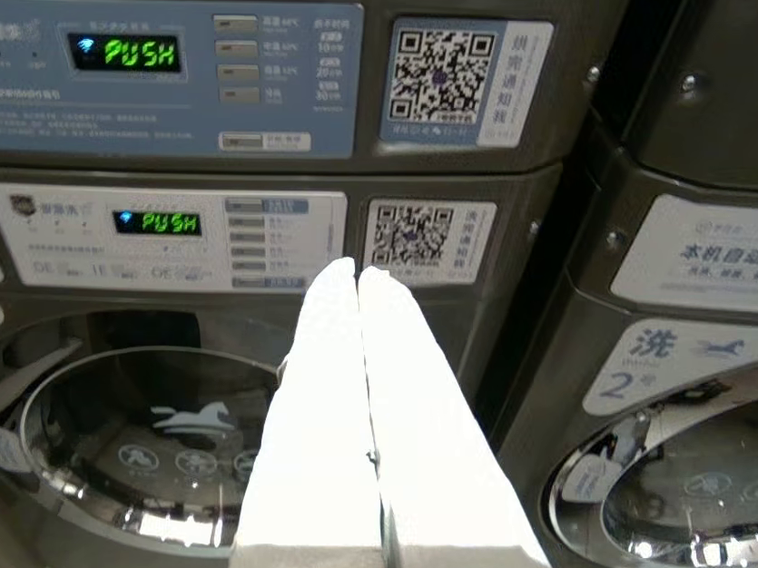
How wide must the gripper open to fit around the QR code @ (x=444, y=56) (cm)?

I'd estimate 6.2 cm.

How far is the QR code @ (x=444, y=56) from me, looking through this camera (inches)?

Roughly 14.9 in from the viewpoint.

